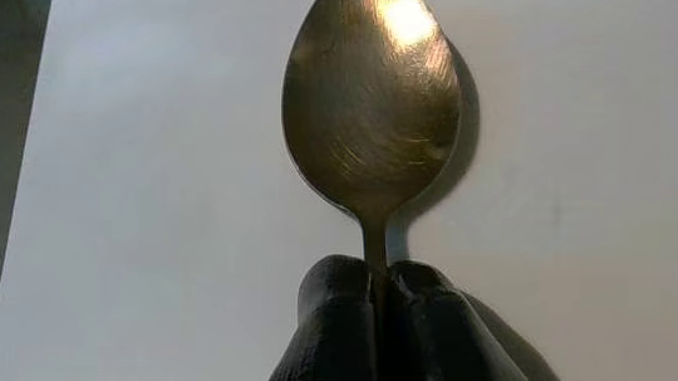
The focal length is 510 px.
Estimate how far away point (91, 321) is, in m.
0.118
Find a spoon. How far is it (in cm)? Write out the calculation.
Position in the image: (373, 83)
Opposite edges: (313, 189), (429, 9)
Span in the image = sqrt((429 - 313)**2 + (189 - 9)**2) = 214 px
Real span ~ 5.1 cm
Depth = focal length * real span / span in the image = 510 * 5.1 / 214 = 12.2 cm
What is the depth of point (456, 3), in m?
0.134
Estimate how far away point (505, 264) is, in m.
0.104
